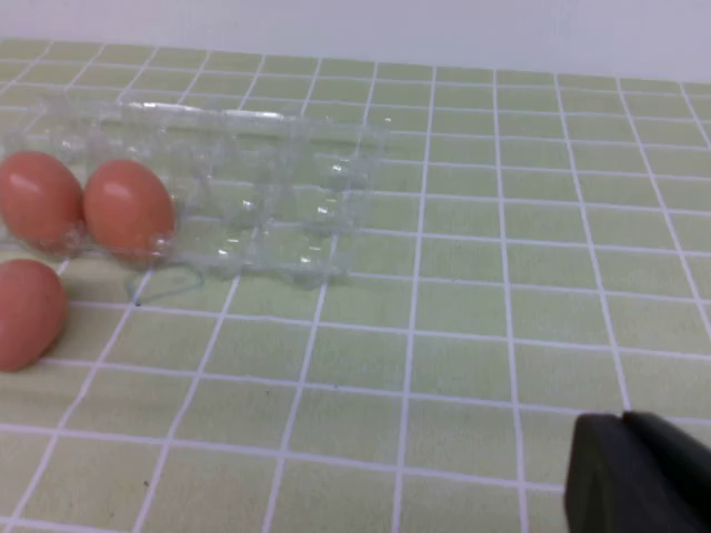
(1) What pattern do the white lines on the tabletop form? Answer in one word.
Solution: Grid
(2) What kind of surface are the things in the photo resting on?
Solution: A pale green surface with white grid lines
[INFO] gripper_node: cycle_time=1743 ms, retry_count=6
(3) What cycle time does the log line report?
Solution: 1743 ms
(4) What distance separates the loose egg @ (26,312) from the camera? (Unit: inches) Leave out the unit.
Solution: 11.5
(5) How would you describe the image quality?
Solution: The image is evenly lit but somewhat soft and low in detail.
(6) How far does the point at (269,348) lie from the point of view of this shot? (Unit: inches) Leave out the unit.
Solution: 12.8
